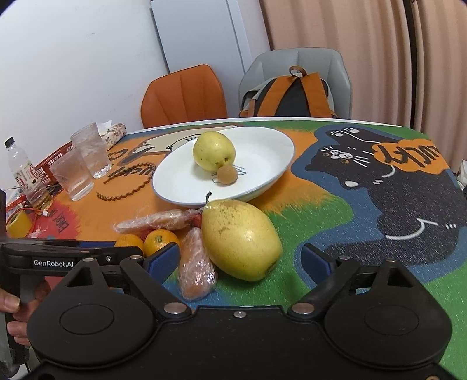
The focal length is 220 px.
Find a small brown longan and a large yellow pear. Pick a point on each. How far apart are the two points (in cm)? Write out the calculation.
Small brown longan: pixel (227, 174), depth: about 29.4 cm
Large yellow pear: pixel (240, 239), depth: about 15.9 cm
Offset in the image plane: about 6.1 cm
Depth offset = 29.4 - 15.9 = 13.5 cm
Total distance = sqrt(offset in the image plane^2 + depth offset^2) = sqrt(6.1^2 + 13.5^2) = 14.8 cm
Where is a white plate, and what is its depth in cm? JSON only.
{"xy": [265, 150], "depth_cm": 33.5}
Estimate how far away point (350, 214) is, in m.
0.219
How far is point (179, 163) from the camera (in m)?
0.350
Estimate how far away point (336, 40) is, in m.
1.042
